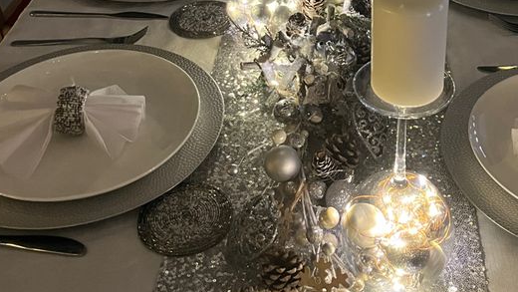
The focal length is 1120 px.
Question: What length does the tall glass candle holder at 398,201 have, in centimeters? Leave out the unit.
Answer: 23.1

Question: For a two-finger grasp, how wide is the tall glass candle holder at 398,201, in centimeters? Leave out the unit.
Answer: 10.3

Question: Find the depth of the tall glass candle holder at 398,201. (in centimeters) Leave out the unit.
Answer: 119.6

